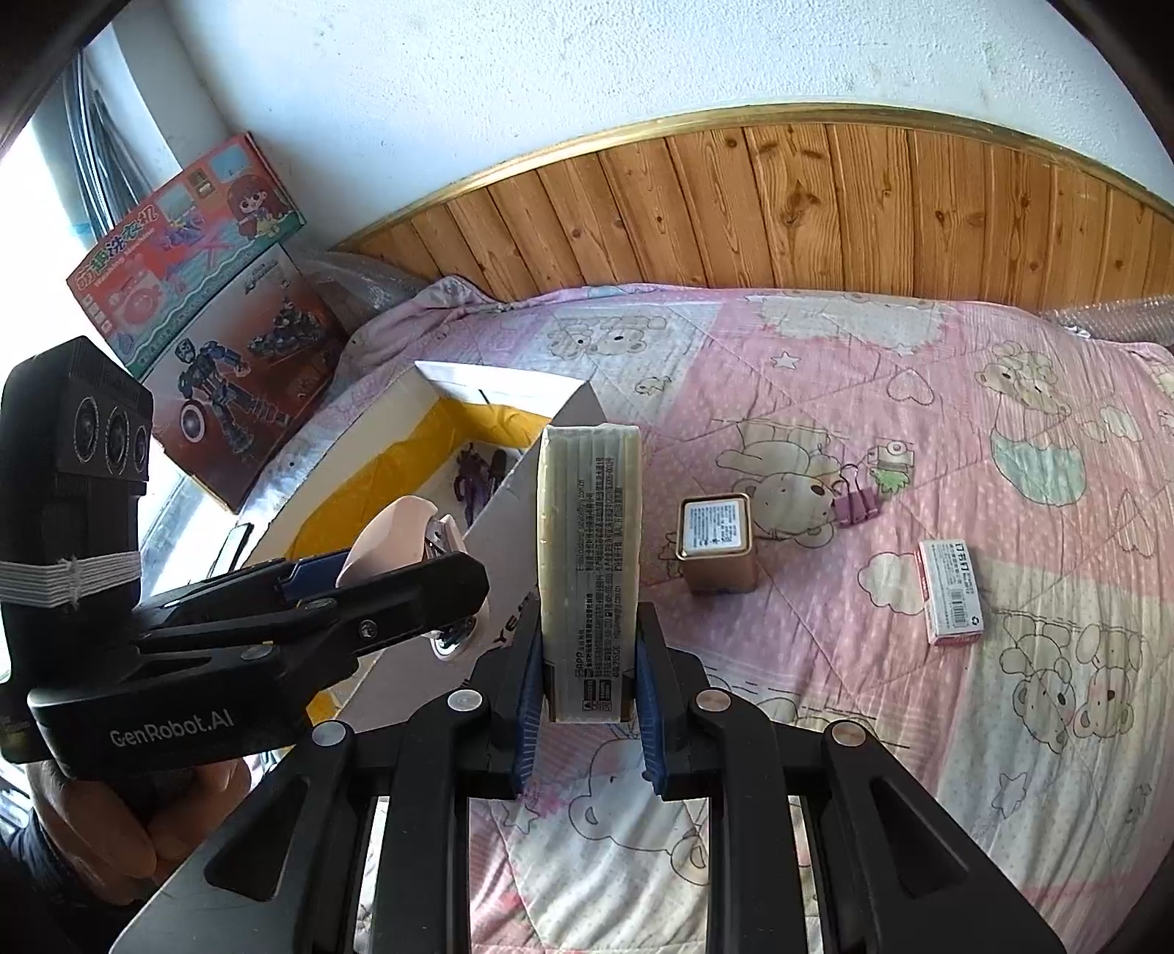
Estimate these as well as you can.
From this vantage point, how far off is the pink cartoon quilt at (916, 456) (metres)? 0.285 m from the camera.
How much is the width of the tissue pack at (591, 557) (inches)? Best guess: 0.9 in.
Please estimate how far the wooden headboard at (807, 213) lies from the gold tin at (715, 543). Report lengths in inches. ~16.1 in
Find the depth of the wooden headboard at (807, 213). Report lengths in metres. Approximately 0.391 m.
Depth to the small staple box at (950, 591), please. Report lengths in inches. It's about 8.2 in away.
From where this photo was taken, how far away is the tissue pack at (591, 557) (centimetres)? 10.4 cm from the camera.
